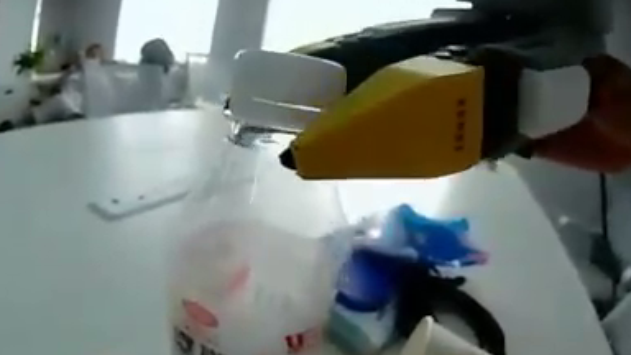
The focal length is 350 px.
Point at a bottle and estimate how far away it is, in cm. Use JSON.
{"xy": [258, 258], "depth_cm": 9.1}
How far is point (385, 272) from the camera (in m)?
0.307
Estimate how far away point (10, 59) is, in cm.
357.9
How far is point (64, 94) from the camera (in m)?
1.840
